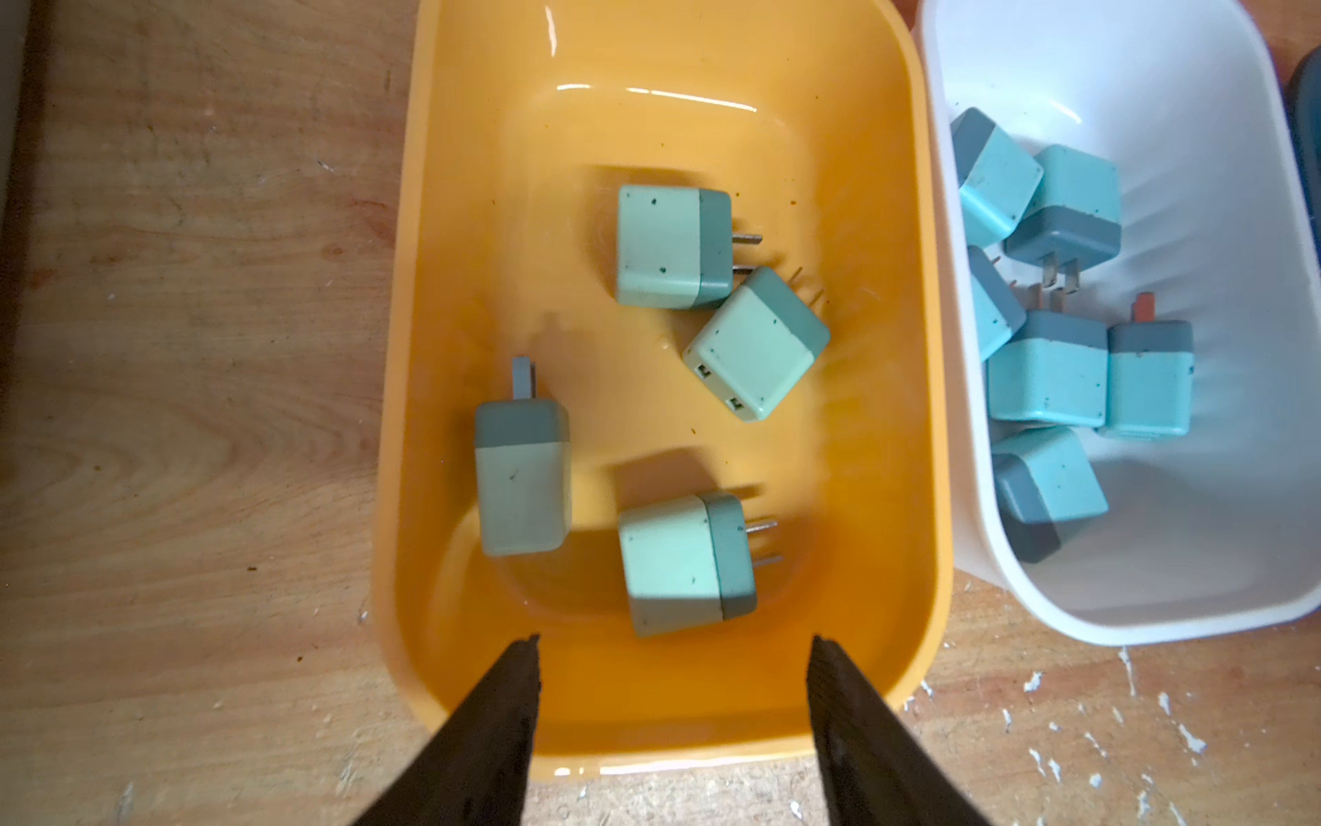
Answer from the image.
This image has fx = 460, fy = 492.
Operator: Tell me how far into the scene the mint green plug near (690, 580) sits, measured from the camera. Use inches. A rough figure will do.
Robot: 6 in
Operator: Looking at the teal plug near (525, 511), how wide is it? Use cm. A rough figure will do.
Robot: 3 cm
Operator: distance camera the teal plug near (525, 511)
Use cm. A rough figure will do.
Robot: 15 cm
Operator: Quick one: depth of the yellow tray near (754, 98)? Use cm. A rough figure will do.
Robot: 21 cm
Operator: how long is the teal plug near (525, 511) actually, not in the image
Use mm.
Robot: 67 mm
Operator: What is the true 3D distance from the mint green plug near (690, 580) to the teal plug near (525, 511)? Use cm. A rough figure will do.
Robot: 6 cm
